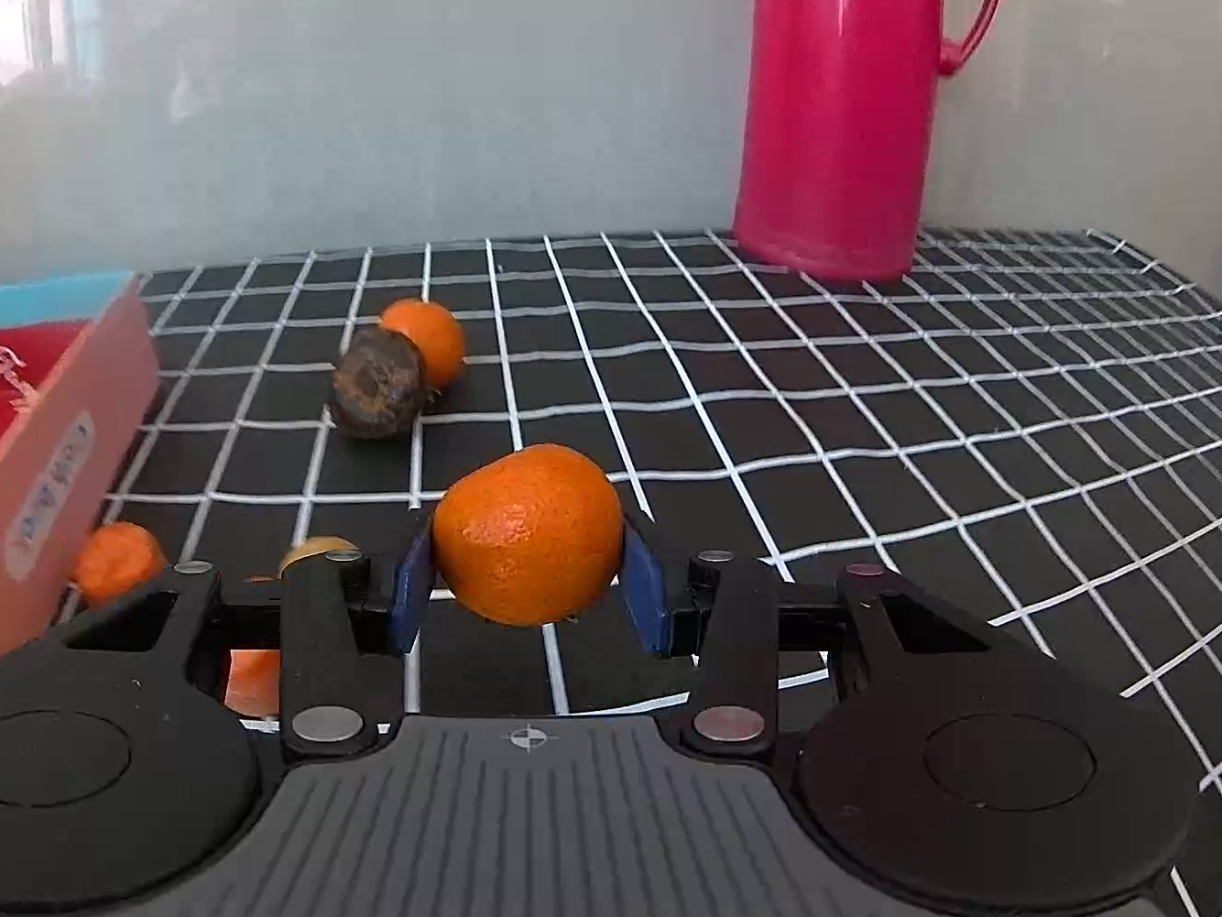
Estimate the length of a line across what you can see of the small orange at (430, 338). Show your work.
Physical span ≈ 4.0 cm
Edge pixels: (399, 299), (459, 373)
Span in pixels = √((459 - 399)² + (373 - 299)²) = 95 px
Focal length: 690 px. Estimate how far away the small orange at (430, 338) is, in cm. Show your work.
Distance from the camera = focal length × physical span / span in pixels = 690 × 4.0 / 95 = 29.1 cm
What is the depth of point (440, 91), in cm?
43.0
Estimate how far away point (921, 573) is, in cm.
19.2
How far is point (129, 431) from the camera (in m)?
0.25
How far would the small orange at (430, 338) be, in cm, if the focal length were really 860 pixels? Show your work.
Distance from the camera = focal length × physical span / span in pixels = 860 × 4.0 / 95 = 36.2 cm
